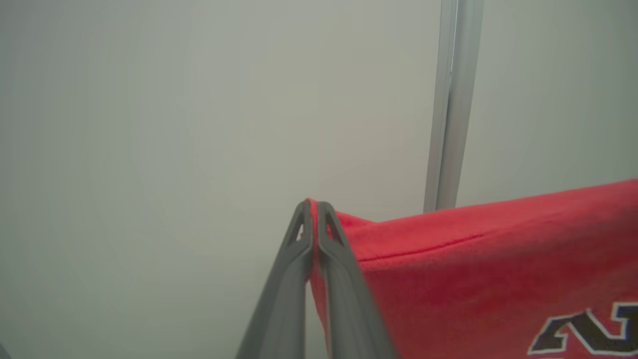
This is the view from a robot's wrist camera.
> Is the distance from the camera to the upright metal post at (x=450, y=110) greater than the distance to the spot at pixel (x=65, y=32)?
yes
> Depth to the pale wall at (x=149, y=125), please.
Somewhere near 34.7 centimetres.
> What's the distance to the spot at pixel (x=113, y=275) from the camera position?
It's 42.0 centimetres away.
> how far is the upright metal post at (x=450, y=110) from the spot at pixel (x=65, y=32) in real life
Roughly 58.0 centimetres.
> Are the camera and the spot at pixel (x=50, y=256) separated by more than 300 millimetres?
yes
